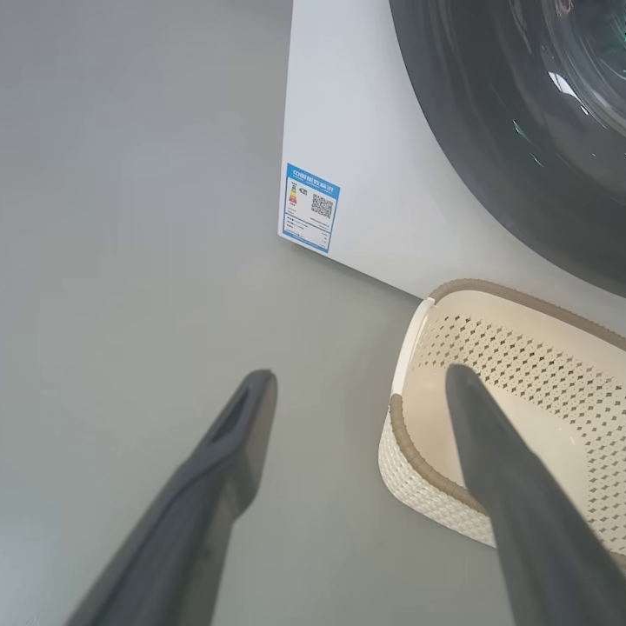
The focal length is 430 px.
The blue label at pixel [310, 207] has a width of 6.4 cm.
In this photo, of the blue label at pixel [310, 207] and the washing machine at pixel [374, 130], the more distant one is the blue label.
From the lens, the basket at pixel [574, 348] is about 43.9 cm away.
